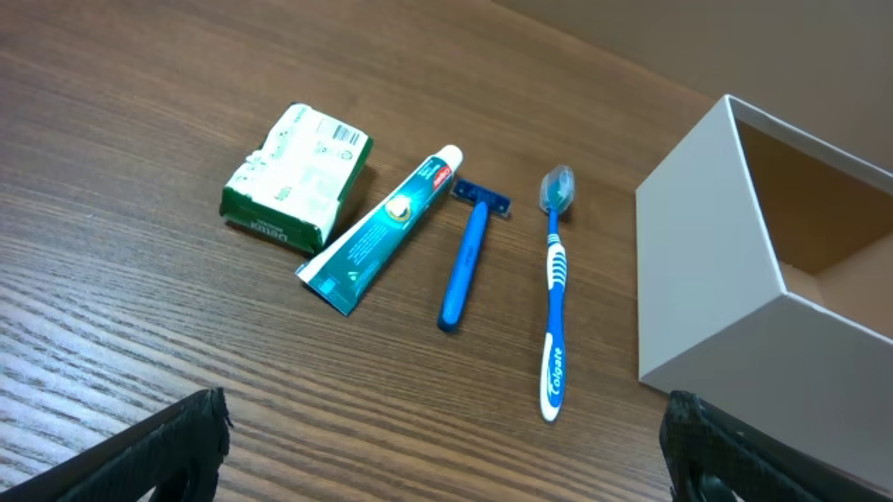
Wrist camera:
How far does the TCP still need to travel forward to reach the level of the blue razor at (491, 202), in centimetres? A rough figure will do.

~22 centimetres

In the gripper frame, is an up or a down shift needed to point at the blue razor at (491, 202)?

down

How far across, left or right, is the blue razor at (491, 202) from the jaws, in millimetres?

right: 30 millimetres

